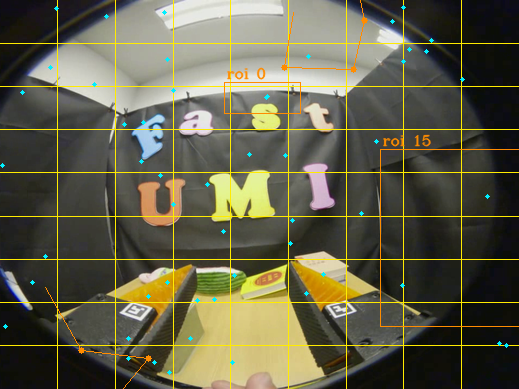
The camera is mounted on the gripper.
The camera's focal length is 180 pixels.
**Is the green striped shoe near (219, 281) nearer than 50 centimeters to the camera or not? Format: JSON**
{"estimate": false}

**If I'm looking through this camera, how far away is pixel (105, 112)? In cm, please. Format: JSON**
{"estimate_cm": 95.9}

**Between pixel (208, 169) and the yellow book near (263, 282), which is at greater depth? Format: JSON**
{"estimate": "pixel (208, 169)"}

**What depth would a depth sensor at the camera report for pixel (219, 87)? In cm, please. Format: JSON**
{"estimate_cm": 130.1}

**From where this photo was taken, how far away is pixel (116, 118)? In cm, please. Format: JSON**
{"estimate_cm": 109.8}

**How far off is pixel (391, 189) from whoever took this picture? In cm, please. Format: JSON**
{"estimate_cm": 91.2}

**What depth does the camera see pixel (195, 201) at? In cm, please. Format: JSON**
{"estimate_cm": 101.2}

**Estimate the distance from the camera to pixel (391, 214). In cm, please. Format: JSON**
{"estimate_cm": 90.6}

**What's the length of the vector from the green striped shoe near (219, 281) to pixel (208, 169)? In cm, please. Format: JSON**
{"estimate_cm": 75.1}

